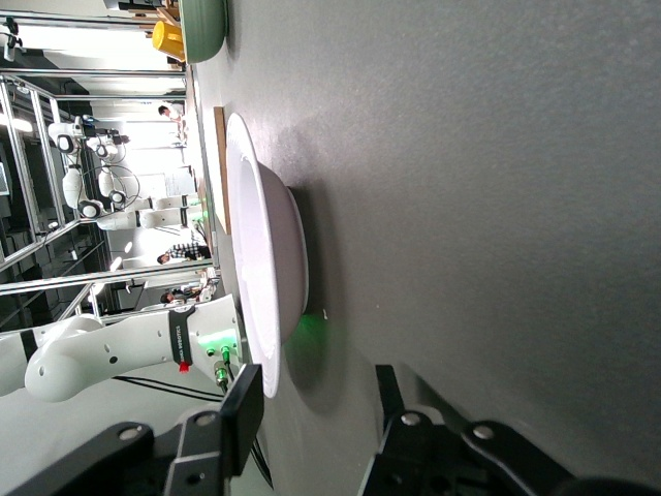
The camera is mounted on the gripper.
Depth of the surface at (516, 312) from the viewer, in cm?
9.9
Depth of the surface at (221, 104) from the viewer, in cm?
68.2
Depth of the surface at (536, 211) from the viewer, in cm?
9.0
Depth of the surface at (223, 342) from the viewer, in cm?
82.5
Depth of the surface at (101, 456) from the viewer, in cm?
9.8
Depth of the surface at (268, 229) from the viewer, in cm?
21.7
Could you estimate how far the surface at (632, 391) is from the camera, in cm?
7.4
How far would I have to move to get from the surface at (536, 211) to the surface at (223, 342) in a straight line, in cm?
80.9
